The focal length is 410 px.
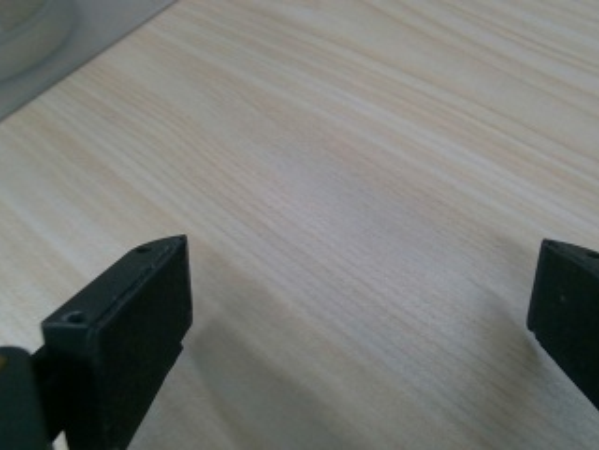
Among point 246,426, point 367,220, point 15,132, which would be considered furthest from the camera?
point 15,132

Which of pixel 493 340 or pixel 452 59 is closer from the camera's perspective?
pixel 493 340

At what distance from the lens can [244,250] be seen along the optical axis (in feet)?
0.382

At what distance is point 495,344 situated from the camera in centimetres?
10.1

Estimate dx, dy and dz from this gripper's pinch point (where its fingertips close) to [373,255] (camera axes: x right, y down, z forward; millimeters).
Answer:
(6, 2, 2)

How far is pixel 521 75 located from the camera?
0.469 feet

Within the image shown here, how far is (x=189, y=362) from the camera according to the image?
0.338 feet

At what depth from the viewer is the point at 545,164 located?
0.124 metres

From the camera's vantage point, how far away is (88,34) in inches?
6.41

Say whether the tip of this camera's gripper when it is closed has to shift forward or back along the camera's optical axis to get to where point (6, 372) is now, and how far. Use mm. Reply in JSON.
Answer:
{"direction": "back", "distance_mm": 58}

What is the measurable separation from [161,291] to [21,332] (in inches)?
2.36

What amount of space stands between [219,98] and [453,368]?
4.45 inches

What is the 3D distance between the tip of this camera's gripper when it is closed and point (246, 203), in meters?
0.035

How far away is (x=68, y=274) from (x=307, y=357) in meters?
0.070

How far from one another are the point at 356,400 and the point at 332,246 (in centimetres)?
4.1

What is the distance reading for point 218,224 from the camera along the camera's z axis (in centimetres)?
12.1

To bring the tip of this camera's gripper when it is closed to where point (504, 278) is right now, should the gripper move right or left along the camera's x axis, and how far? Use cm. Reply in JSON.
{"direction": "right", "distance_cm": 4.2}

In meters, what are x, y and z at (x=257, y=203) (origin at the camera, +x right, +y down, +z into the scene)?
(-0.013, -0.006, 0.123)

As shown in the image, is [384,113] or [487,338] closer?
[487,338]

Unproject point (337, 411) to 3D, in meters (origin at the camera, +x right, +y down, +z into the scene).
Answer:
(0.009, 0.044, 0.096)

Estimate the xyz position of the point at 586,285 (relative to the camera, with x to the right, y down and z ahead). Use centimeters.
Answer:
(5.2, 1.1, 7.0)

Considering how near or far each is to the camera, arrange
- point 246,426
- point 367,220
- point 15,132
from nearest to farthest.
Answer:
point 246,426, point 367,220, point 15,132

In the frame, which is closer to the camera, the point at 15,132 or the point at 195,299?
the point at 195,299

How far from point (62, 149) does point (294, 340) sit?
0.100 m

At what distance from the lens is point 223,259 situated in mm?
115

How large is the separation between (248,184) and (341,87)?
0.051 metres

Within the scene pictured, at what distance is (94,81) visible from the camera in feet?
0.496
